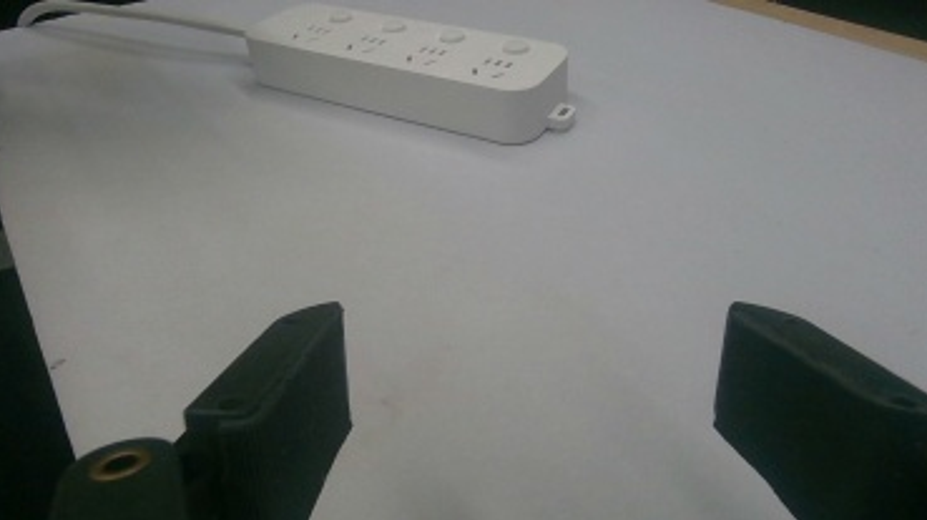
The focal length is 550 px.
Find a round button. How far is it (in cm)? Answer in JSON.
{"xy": [513, 46], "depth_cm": 30.0}
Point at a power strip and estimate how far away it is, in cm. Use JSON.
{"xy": [463, 81], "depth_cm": 27.6}
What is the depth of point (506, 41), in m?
0.31
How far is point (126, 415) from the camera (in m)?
0.18
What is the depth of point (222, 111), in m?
0.33
